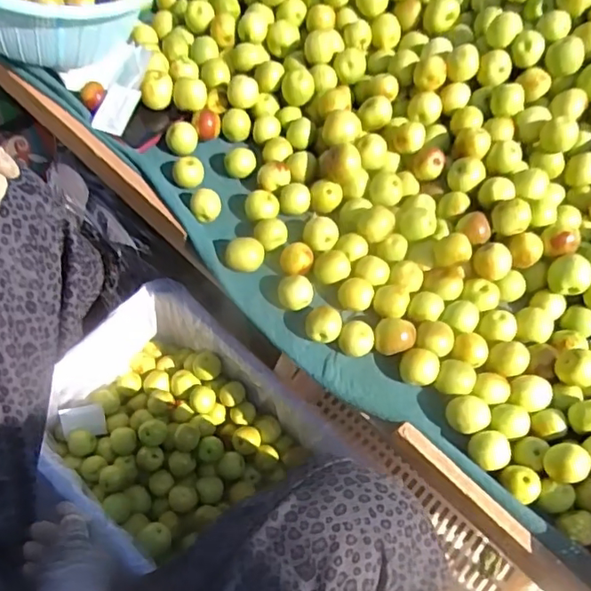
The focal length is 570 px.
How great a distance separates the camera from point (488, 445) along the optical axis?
53.7cm

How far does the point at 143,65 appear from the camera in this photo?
0.69 m

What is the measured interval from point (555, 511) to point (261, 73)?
1.879 feet

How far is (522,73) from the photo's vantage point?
732 millimetres

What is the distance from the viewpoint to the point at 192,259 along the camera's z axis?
0.65m

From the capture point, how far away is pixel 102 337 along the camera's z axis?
2.347 feet

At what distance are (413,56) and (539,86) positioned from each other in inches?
5.76

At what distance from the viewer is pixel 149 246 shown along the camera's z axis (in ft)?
2.41

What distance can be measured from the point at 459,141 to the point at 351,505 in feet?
1.51

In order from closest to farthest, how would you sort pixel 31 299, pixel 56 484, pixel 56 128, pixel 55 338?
pixel 31 299 → pixel 55 338 → pixel 56 484 → pixel 56 128

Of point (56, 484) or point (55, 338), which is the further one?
point (56, 484)

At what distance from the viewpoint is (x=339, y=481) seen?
1.399 feet

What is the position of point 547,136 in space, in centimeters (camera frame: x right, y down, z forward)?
(26.9, -16.5, 68.6)

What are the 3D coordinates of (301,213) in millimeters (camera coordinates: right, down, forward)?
(3, -89, 679)

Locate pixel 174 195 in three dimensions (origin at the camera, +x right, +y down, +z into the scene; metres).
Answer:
(-0.142, -0.111, 0.664)

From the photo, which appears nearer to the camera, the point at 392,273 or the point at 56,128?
the point at 392,273

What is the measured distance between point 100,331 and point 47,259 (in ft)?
0.74

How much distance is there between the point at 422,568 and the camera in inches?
16.43

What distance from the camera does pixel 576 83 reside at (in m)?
0.73

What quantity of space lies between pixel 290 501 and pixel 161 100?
50.6 centimetres

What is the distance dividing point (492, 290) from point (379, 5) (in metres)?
0.39

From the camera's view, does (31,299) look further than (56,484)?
No

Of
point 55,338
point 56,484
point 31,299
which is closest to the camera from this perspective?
point 31,299
